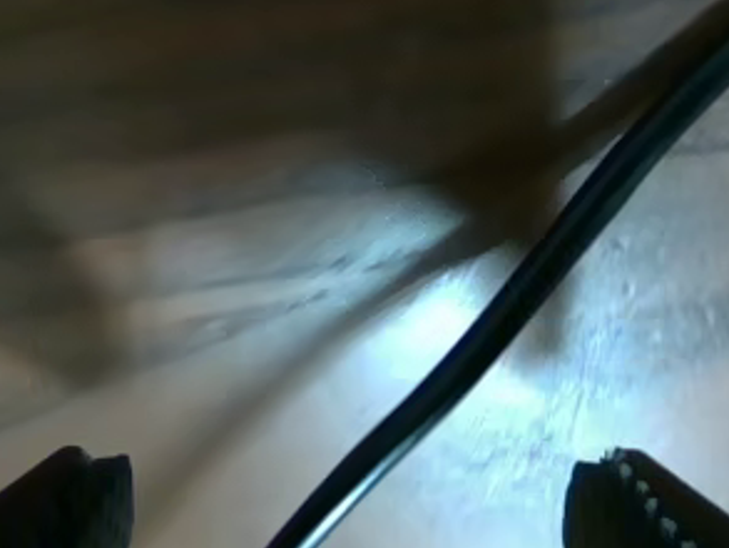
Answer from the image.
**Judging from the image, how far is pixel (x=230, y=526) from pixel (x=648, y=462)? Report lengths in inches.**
2.5

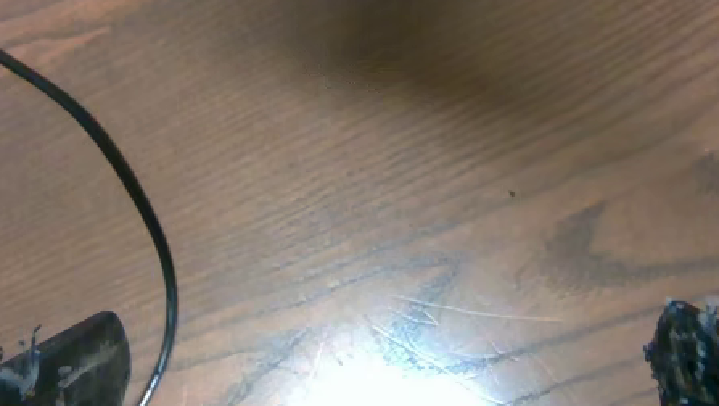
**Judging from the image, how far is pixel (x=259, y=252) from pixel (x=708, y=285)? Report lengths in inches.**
8.5

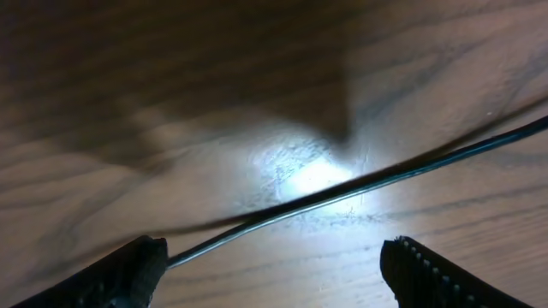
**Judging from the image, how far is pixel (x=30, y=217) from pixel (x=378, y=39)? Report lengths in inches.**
6.4

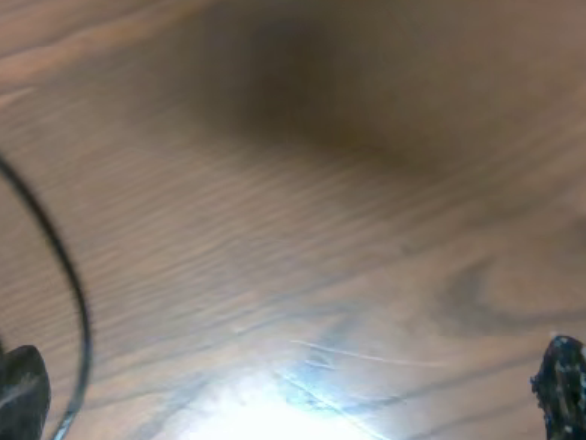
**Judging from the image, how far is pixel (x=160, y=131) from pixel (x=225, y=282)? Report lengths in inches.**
3.5

